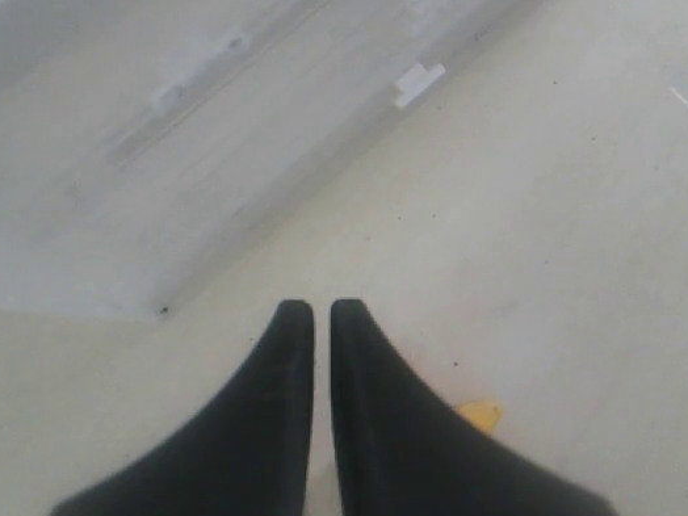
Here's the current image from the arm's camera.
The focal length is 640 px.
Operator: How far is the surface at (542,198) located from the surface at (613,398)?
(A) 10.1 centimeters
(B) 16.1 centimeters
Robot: (A) 10.1 centimeters
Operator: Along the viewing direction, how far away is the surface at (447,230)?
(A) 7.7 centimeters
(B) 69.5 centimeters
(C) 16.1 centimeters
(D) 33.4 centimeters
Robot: (D) 33.4 centimeters
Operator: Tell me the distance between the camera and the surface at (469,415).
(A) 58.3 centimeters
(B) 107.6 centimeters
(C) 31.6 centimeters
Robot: (C) 31.6 centimeters
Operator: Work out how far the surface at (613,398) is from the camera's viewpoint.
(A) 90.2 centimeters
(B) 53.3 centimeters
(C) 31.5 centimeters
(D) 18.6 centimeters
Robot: (C) 31.5 centimeters
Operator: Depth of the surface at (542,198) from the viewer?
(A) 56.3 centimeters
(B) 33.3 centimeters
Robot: (B) 33.3 centimeters
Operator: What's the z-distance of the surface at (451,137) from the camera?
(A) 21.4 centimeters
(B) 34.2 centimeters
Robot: (B) 34.2 centimeters
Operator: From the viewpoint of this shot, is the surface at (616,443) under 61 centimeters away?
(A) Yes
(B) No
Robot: (A) Yes
